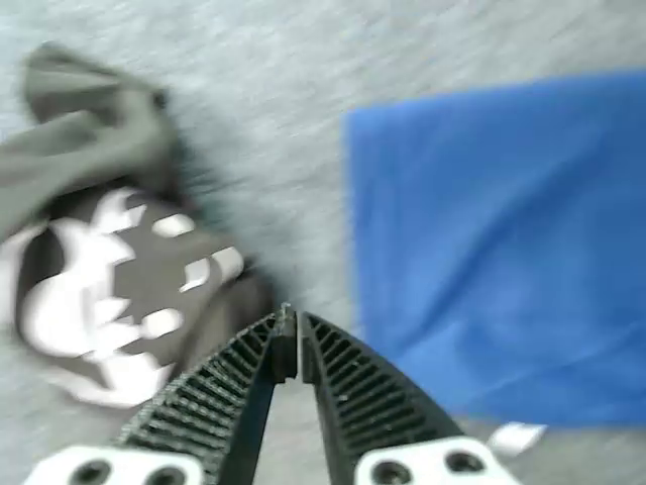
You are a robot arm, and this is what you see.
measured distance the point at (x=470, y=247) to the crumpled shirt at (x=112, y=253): 15.7 centimeters.
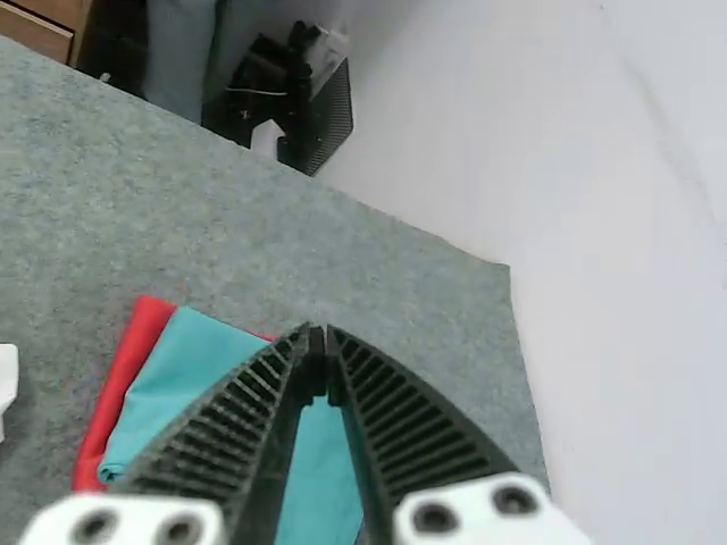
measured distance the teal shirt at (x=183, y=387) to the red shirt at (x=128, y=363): 3.7 centimeters.
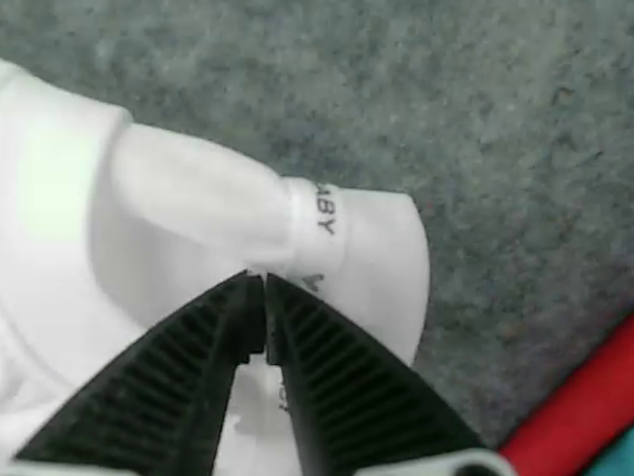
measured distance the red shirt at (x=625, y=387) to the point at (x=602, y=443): 1.4 centimeters.
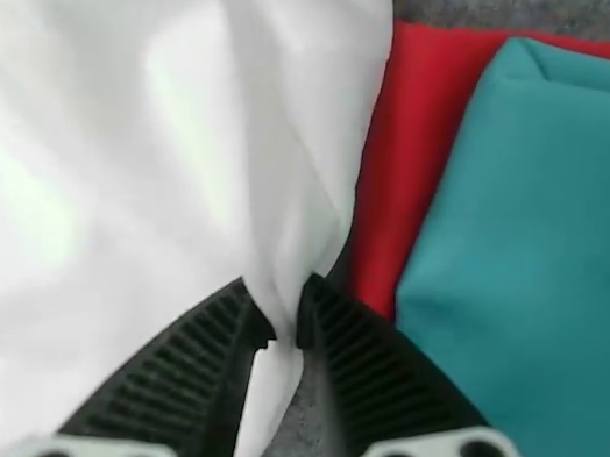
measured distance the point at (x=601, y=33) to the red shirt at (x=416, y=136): 5.5 centimeters.
